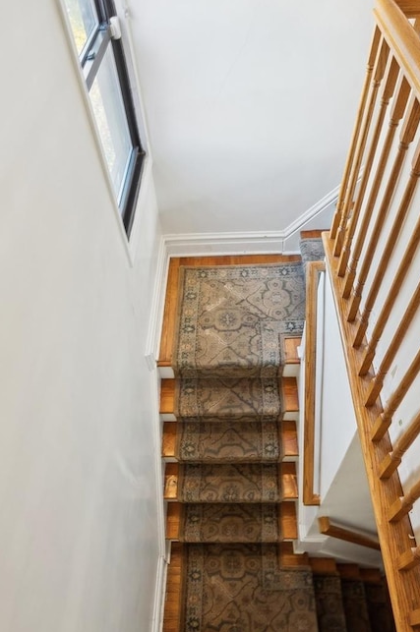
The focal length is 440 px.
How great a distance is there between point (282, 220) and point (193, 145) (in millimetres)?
915

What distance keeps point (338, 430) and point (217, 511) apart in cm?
137

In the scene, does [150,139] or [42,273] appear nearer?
[42,273]

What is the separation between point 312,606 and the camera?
2532mm

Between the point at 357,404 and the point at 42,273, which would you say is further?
the point at 357,404

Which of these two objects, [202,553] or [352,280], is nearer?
[352,280]

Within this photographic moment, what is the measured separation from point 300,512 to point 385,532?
154cm

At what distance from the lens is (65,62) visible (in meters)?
1.40

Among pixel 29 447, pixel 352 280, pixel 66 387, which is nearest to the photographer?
pixel 29 447

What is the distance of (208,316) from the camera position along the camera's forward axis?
10.4 feet

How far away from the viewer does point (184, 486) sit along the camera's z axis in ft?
8.91

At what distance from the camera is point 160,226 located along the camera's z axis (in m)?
3.44

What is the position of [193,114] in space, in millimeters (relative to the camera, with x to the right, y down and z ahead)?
(-99, -1208, 2844)

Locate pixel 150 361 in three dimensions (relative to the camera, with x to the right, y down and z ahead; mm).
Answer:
(-347, 273, 2560)

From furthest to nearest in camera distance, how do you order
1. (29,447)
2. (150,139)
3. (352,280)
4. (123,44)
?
(150,139), (123,44), (352,280), (29,447)

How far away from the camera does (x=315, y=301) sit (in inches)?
93.9

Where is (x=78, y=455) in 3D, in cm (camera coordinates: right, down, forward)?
(-40, 43, 132)

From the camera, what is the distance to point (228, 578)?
2.63m

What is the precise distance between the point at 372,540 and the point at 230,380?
1264 millimetres

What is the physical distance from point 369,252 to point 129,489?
4.61 ft

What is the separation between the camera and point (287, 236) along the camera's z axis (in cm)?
354

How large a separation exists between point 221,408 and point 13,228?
1.98m

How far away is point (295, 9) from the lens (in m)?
2.39
